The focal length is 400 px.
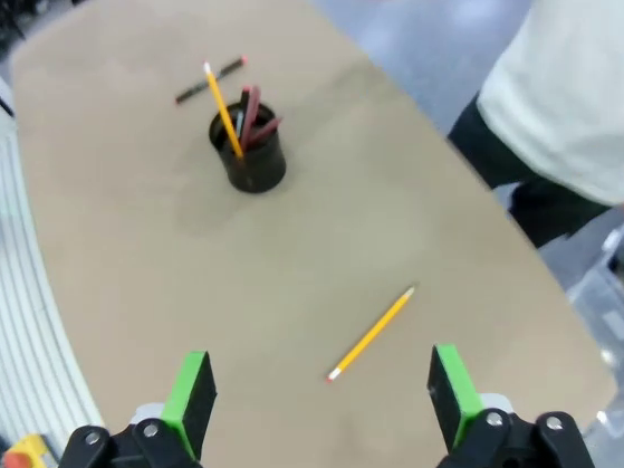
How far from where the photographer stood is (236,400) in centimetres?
44.4

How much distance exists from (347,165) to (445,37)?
177.5 cm

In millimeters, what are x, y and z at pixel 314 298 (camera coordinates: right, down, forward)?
(3, 78, 483)

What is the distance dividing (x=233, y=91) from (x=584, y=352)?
2.089 feet

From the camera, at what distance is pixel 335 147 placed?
21.82 inches

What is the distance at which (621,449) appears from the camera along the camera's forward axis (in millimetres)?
1137

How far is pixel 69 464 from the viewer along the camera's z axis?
0.075 metres

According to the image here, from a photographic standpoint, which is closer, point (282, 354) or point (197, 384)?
point (197, 384)

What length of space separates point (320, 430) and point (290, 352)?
0.099 m

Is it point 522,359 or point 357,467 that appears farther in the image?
point 522,359

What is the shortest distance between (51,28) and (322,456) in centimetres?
99.9

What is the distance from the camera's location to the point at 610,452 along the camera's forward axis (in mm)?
1140

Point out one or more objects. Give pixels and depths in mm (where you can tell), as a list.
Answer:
- dark red-and-black pen [229,68]: 611 mm
- black mesh pen holder [250,152]

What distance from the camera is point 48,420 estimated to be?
55.9 cm

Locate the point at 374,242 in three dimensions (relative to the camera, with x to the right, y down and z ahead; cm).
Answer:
(7.8, 1.1, 50.3)

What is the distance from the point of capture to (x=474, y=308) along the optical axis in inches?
18.44

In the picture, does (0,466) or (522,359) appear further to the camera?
(0,466)

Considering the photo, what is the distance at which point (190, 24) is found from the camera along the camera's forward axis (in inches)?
26.31
